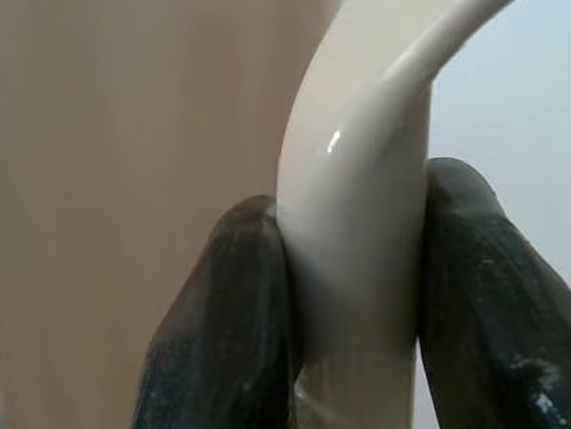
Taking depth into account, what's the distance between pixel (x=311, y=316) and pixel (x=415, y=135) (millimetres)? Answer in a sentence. distance from pixel (x=311, y=316) to pixel (x=415, y=135) is roughly 28 mm
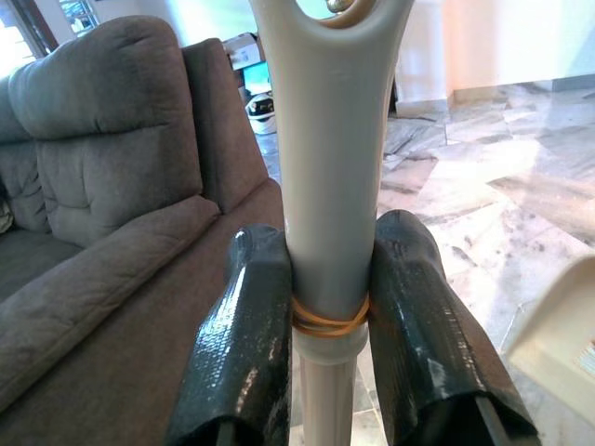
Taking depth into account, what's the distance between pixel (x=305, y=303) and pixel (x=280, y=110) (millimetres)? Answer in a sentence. distance from pixel (x=305, y=303) to pixel (x=280, y=110) is roughly 44 mm
